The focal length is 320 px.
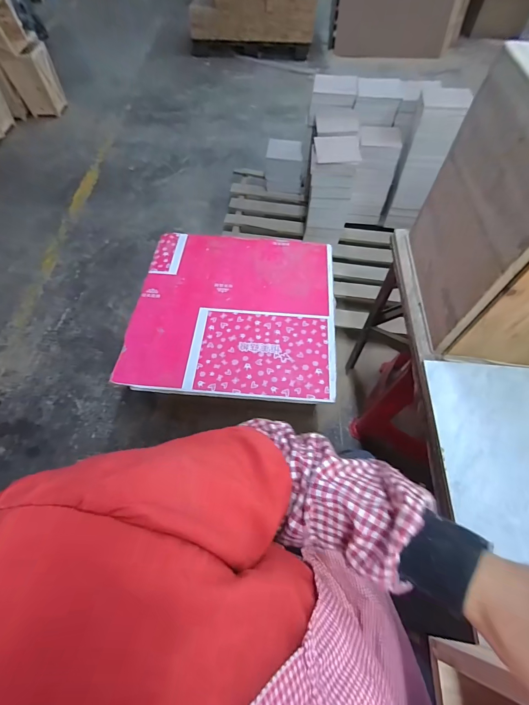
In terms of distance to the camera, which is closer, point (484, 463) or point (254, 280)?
point (484, 463)

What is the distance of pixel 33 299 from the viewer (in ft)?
5.197

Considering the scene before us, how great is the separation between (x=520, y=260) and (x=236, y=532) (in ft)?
1.595

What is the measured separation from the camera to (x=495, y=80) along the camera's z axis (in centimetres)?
50.0

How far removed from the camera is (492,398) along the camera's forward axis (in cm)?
56.9

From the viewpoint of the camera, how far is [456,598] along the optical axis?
219 mm

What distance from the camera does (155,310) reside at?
100.5 centimetres

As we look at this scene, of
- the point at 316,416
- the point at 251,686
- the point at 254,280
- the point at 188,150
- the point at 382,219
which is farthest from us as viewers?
the point at 188,150

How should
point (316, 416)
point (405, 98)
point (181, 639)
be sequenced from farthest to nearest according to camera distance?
1. point (405, 98)
2. point (316, 416)
3. point (181, 639)

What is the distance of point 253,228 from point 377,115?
29.49 inches

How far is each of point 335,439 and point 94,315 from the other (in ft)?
4.074

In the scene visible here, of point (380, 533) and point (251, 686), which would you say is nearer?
point (251, 686)

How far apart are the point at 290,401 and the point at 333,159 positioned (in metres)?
1.041

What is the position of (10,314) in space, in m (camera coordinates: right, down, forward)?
(-1.171, -0.174, 1.499)

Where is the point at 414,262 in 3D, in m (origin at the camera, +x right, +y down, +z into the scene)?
(0.345, -0.207, 0.746)

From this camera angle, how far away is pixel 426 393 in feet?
1.930

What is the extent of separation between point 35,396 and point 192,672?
4.827ft

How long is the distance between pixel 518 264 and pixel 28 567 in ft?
1.855

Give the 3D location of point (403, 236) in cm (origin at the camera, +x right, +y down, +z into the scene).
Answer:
(34.6, -28.9, 80.7)

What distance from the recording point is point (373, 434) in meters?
1.136

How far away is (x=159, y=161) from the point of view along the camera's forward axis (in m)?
2.207

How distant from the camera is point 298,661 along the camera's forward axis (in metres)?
0.175

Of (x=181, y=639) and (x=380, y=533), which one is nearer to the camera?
(x=181, y=639)
